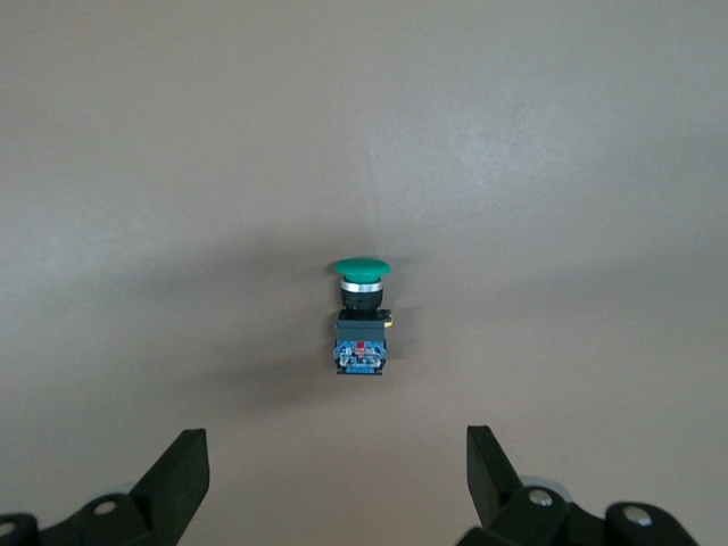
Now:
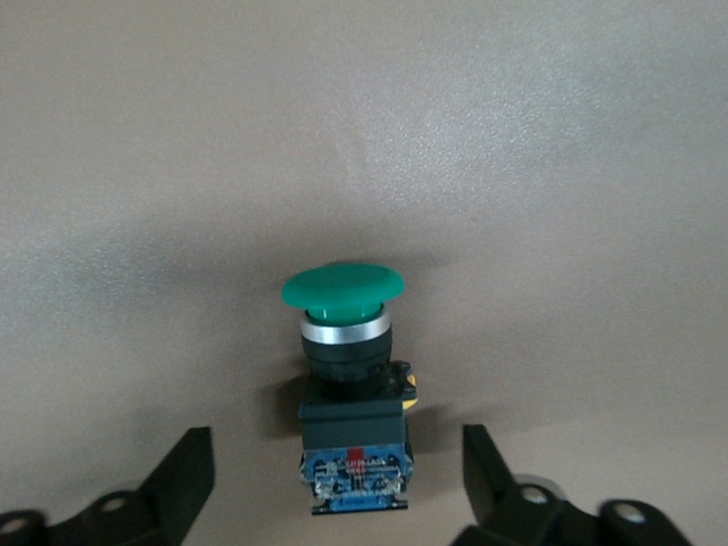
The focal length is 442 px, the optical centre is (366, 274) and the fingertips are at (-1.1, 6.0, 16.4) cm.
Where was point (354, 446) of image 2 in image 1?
[360, 341]
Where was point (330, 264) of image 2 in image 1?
[356, 257]
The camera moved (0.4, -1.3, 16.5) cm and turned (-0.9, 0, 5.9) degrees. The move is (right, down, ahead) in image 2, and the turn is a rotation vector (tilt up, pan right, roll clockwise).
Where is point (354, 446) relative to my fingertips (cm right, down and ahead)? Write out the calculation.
Same point in image 1: (360, 341)
Lens distortion: small
Corrected for the turn = (360, 341) rotated by (0.9, 0, -5.9) degrees = (367, 334)
Disparity in y = 334 - 446 = -112 px
Pixels from centre = 334 - 274 = 60 px
Depth = (focal length * move down - pixels from centre * move ahead) / disparity = (442 * (-1.3) - 60 * 16.5) / (-112) = (-574.6 - 990) / (-112) = -1564.6 / (-112) = 14.0 cm
Right of the camera = (x - centre x) * depth / focal length = (354 - 366) * 14.0 / 442 = -0.4 cm
Down from the camera = (y - centre y) * depth / focal length = (446 - 274) * 14.0 / 442 = 5.4 cm
From the fingertips = (right, down, depth) - fingertips = (-0.4, 5.4, 14.0) - (-1.1, 6.0, 16.4) = (0.7, -0.6, -2.4) cm
If I closed now, would that point be between the fingertips? yes
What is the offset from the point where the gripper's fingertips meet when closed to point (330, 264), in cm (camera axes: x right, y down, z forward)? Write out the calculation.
Same point in image 1: (356, 257)
Lens distortion: small
Corrected for the turn = (356, 257) rotated by (0.9, 0, -5.9) degrees = (354, 251)
Disparity in x = 354 - 330 = 24 px
Pixels from centre = 354 - 366 = -12 px
Depth = (focal length * move right - pixels from centre * move ahead) / disparity = (442 * 0.4 - (-12) * 16.5) / 24 = (176.8 - (-198)) / 24 = 374.8 / 24 = 15.6 cm
Right of the camera = (x - centre x) * depth / focal length = (330 - 366) * 15.6 / 442 = -1.3 cm
Down from the camera = (y - centre y) * depth / focal length = (264 - 274) * 15.6 / 442 = -0.4 cm
From the fingertips = (right, down, depth) - fingertips = (-1.3, -0.4, 15.6) - (-1.1, 6.0, 16.4) = (-0.2, -6.4, -0.8) cm
If I closed now, would that point be between the fingertips? no
